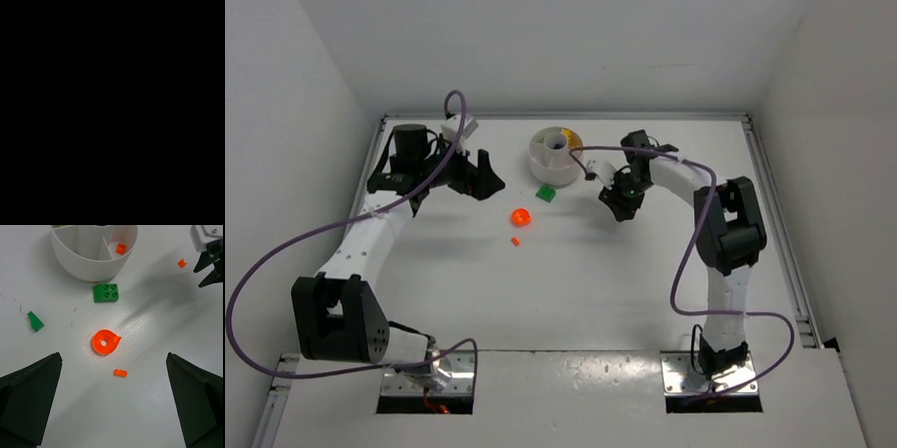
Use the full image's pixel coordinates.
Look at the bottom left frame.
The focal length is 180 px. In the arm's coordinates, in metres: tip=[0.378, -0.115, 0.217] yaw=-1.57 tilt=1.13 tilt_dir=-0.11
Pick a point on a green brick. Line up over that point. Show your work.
Green brick: pixel (106, 292)
Where the gripper would land: (93, 372)
Error right in the picture ~ 0.019 m
Error up in the picture ~ 0.152 m
Picture right, in the arm's axes = (cos(yaw), sin(yaw)) = (cos(-1.57), sin(-1.57)) = (0.001, -1.000)
Picture up, in the arm's axes = (-sin(yaw), cos(yaw)) = (1.000, 0.001)
Move = error right * picture right + error up * picture up = 0.019 * (0.001, -1.000) + 0.152 * (1.000, 0.001) = (0.152, -0.019) m
Target = tip + move = (0.378, -0.115) + (0.152, -0.019) = (0.530, -0.134) m
Length of the move = sqrt(0.152**2 + (-0.019)**2) = 0.153 m
Lined up before the move (within 0.02 m)? 0.153 >= 0.02, so no
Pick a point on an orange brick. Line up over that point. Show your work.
Orange brick: pixel (121, 248)
Where the gripper would land: (93, 372)
Error right in the picture ~ 0.047 m
Error up in the picture ~ 0.254 m
Picture right, in the arm's axes = (cos(yaw), sin(yaw)) = (cos(-1.57), sin(-1.57)) = (0.001, -1.000)
Picture up, in the arm's axes = (-sin(yaw), cos(yaw)) = (1.000, 0.001)
Move = error right * picture right + error up * picture up = 0.047 * (0.001, -1.000) + 0.254 * (1.000, 0.001) = (0.254, -0.047) m
Target = tip + move = (0.378, -0.115) + (0.254, -0.047) = (0.632, -0.162) m
Length of the move = sqrt(0.254**2 + (-0.047)**2) = 0.258 m
Lined up before the move (within 0.02 m)? 0.258 >= 0.02, so no
